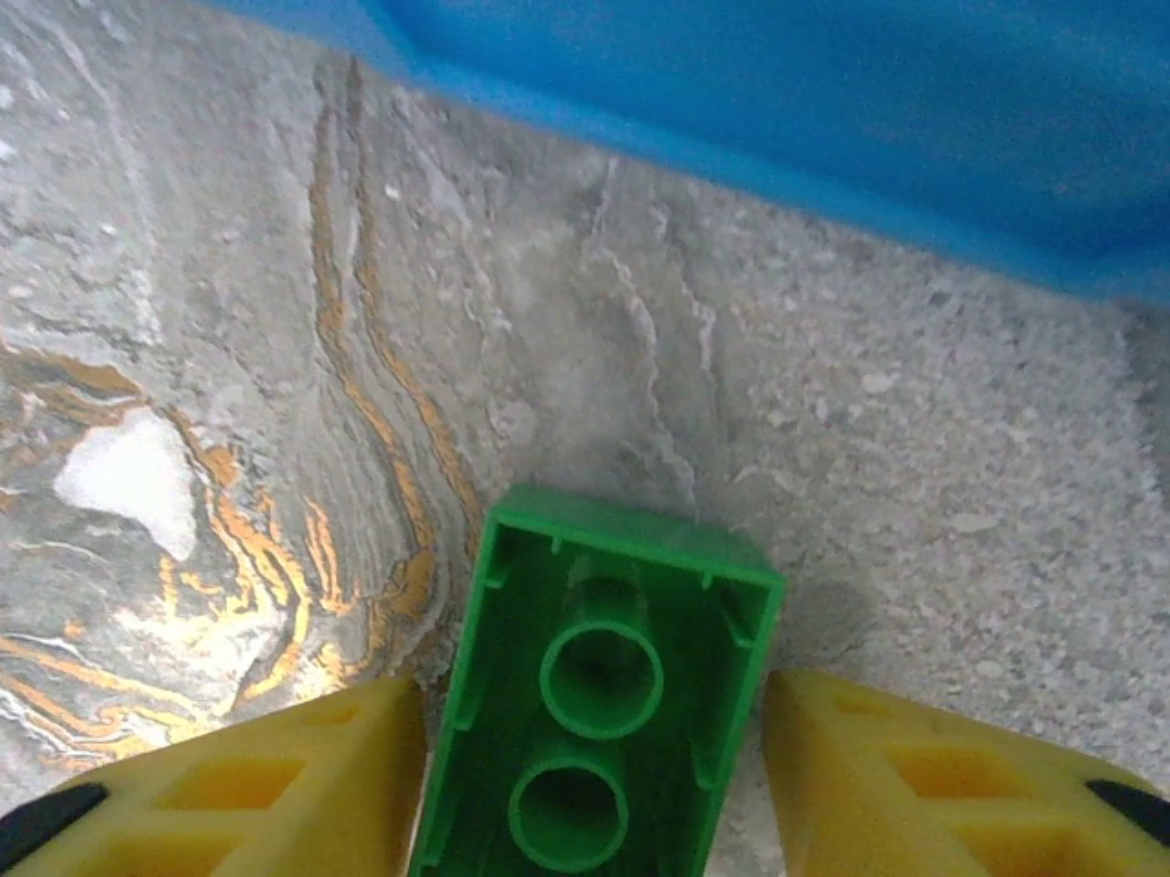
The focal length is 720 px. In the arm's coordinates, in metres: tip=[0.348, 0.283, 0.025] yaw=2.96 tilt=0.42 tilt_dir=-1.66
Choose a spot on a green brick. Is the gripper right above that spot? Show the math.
Green brick: at (595, 713)
Going straight down, the gripper lands at: (595, 709)
Offset right in the picture ≈ 0.000 m
Offset up in the picture ≈ 0.005 m
Picture right, in the arm's axes = (cos(yaw), sin(yaw)) = (cos(2.96), sin(2.96)) = (-0.984, 0.181)
Picture up, in the arm's axes = (-sin(yaw), cos(yaw)) = (-0.181, -0.984)
Move = offset right * picture right + offset up * picture up = 0.000 * (-0.984, 0.181) + 0.005 * (-0.181, -0.984) = (-0.001, -0.005) m
New position = tip + move = (0.348, 0.283) + (-0.001, -0.005) = (0.347, 0.278) m
Distance to move = sqrt((-0.001)^2 + (-0.005)^2) = 0.005 m
Lined up (within 0.02 m)? 0.005 < 0.02, so yes
